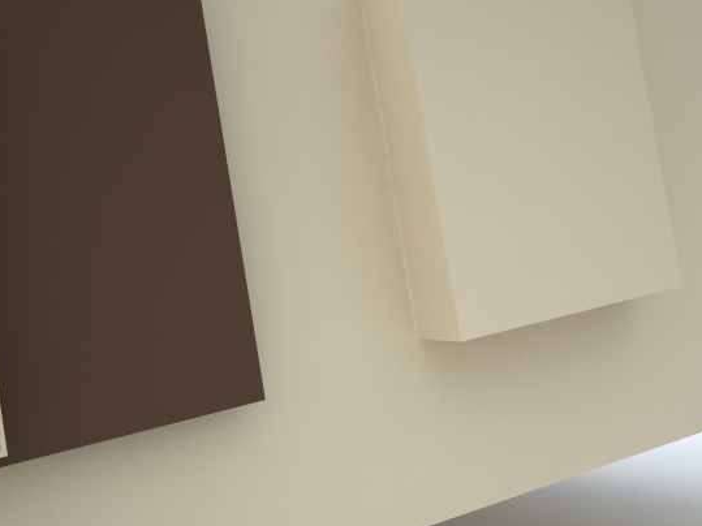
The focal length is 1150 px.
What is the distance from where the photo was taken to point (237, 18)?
3904 mm

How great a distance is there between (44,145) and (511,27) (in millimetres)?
1721

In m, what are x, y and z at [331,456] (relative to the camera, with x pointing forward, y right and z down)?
(4.02, -0.07, 0.65)

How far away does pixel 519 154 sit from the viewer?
4.12 metres

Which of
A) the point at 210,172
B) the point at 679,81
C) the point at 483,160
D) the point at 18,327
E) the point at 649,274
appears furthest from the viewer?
the point at 679,81

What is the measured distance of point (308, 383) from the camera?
13.1 feet

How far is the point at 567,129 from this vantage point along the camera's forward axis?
423cm

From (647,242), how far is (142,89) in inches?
79.2

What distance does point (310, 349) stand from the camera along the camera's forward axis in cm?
399

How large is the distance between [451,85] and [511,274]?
2.29 feet

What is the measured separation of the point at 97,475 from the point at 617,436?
2095 mm

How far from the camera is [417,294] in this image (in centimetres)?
416

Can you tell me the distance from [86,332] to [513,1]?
1.92 m

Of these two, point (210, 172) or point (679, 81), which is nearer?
point (210, 172)

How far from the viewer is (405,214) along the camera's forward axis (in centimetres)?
413

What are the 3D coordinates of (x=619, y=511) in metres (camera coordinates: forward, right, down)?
(6.44, 1.46, 1.34)

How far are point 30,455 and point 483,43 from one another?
2.04m

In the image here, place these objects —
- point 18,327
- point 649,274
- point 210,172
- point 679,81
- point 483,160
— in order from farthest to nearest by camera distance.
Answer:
point 679,81 > point 649,274 > point 483,160 > point 210,172 > point 18,327

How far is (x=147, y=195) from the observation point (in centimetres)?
359

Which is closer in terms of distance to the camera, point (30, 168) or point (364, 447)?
point (30, 168)

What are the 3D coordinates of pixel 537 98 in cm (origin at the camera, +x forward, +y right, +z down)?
(417, 68, -60)

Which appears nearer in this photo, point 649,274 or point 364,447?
point 364,447

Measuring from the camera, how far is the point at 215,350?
3690 millimetres
